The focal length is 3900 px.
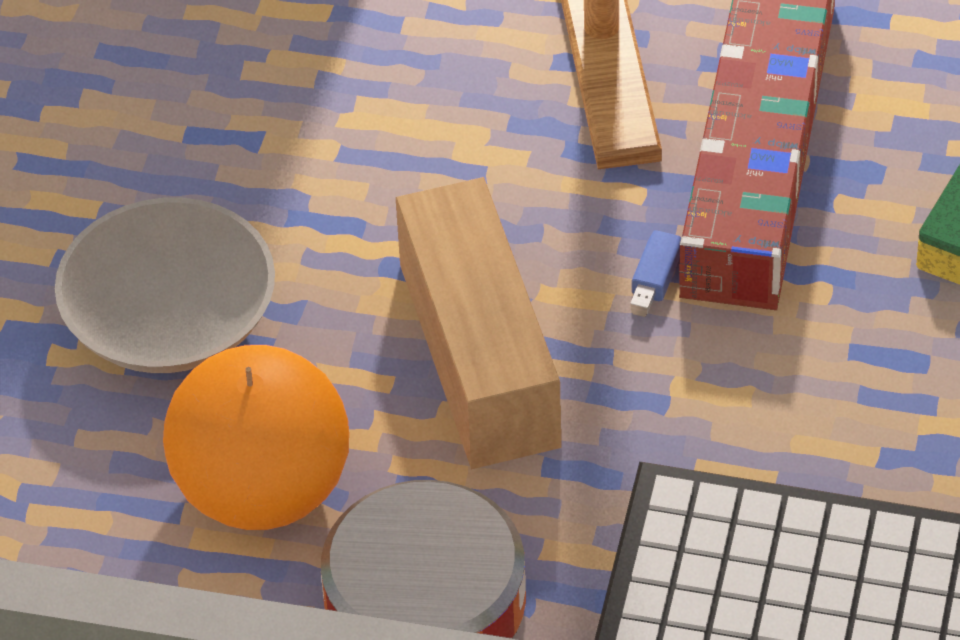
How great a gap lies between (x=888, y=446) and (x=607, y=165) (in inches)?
7.92

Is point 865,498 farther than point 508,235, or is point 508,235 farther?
point 508,235

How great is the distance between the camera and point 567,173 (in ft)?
5.89

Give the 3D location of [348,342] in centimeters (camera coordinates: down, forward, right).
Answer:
(1.0, 173.6, -5.9)

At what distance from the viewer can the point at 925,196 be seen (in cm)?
178.1

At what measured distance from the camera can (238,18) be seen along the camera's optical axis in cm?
186.5

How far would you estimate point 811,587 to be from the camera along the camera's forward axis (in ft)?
5.34

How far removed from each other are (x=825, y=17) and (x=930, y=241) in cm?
13.2

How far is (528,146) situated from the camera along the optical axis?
5.930 ft

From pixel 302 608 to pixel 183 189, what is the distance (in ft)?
1.67

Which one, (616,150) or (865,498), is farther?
(616,150)

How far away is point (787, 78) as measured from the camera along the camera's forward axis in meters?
1.78

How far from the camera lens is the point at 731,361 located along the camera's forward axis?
1.72 meters

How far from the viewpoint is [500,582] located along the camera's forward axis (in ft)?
5.28

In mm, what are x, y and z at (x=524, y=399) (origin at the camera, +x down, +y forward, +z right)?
(34, 1662, 19)

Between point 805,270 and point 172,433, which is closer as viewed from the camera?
point 172,433

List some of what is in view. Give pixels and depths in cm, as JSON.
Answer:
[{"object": "plug", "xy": [654, 271], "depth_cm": 174.2}, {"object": "can", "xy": [427, 559], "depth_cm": 161.7}]

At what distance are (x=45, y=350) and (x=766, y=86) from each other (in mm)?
348
